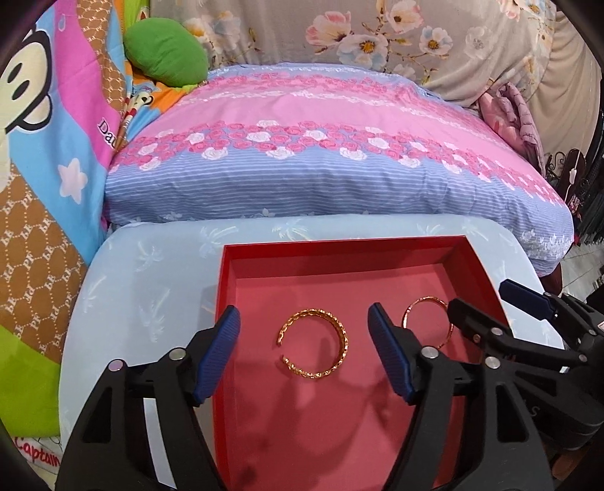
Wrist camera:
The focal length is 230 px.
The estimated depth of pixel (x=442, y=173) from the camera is thirty-one centimetres.
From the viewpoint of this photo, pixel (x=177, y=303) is nineteen centimetres away.
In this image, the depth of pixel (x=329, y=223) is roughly twenty-seven centimetres.
